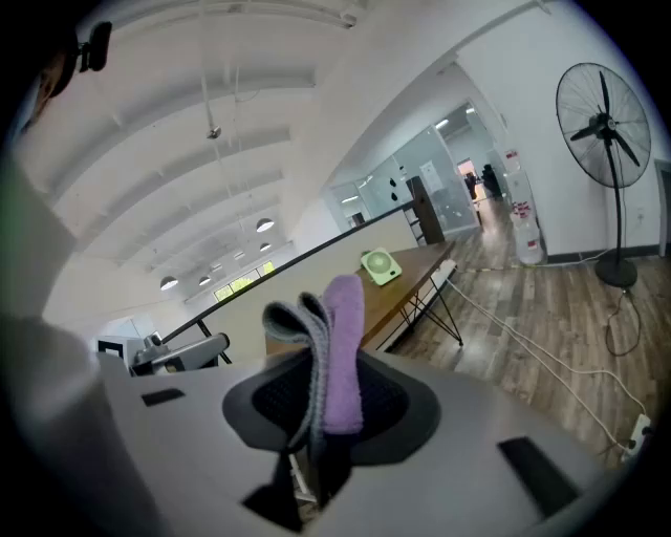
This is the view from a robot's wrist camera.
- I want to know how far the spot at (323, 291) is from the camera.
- Approximately 100cm.
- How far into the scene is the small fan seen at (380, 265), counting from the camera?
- Approximately 70cm.
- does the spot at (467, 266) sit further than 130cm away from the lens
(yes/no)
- Yes.
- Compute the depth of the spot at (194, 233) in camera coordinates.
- Approximately 353cm.
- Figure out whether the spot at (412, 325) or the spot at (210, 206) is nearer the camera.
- The spot at (412, 325).
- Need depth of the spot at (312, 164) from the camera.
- Approximately 295cm.
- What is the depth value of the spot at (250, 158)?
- Approximately 290cm.
